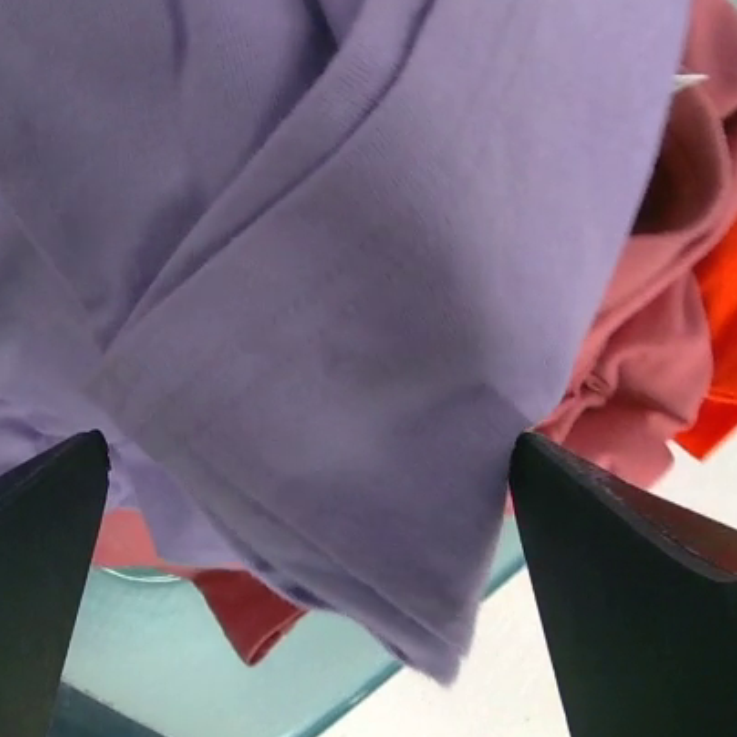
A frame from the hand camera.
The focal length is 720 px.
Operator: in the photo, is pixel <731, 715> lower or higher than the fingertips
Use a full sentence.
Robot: Pixel <731, 715> is lower in the photo.
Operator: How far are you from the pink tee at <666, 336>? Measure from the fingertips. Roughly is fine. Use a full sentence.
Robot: The pink tee at <666, 336> is located 138 millimetres from the end effector's fingertips.
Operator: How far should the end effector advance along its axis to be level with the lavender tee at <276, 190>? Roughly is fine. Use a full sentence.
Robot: Projected onto the approach axis, the distance from the fingertips to the lavender tee at <276, 190> comes to 19 millimetres.
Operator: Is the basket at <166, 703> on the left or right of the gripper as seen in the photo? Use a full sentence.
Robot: Horizontally, the basket at <166, 703> is offset from the gripper to the left.
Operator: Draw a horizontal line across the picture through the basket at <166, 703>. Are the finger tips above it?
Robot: Yes.
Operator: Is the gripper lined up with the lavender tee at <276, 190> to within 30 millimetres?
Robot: No
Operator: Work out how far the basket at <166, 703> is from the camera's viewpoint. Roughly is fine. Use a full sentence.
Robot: Relative to the camera, the basket at <166, 703> sits at a depth of 320 millimetres.
